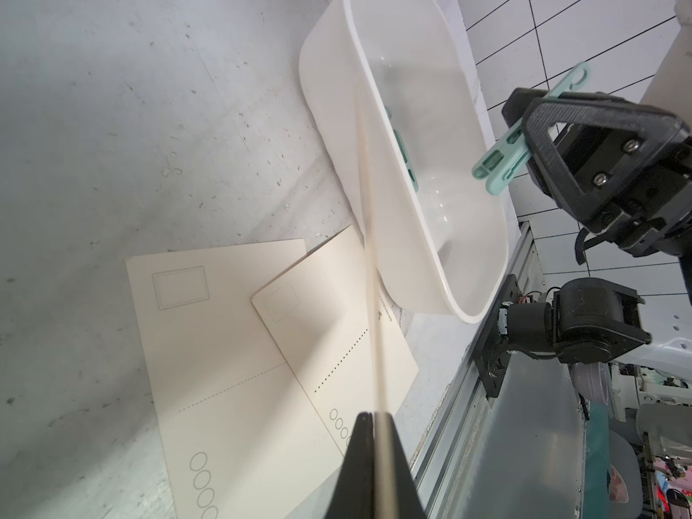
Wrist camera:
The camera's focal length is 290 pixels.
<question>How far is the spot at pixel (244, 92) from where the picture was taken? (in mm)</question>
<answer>Roughly 175 millimetres.</answer>
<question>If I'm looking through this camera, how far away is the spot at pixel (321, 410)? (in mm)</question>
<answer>Its depth is about 184 millimetres.</answer>
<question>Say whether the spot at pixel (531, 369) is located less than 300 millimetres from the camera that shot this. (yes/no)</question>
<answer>no</answer>
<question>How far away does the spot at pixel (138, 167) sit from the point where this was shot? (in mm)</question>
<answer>The camera is 135 millimetres from the spot at pixel (138, 167).</answer>
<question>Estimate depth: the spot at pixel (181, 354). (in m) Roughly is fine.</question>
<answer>Approximately 0.14 metres.</answer>
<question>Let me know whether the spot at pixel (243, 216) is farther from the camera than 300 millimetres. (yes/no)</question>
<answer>no</answer>
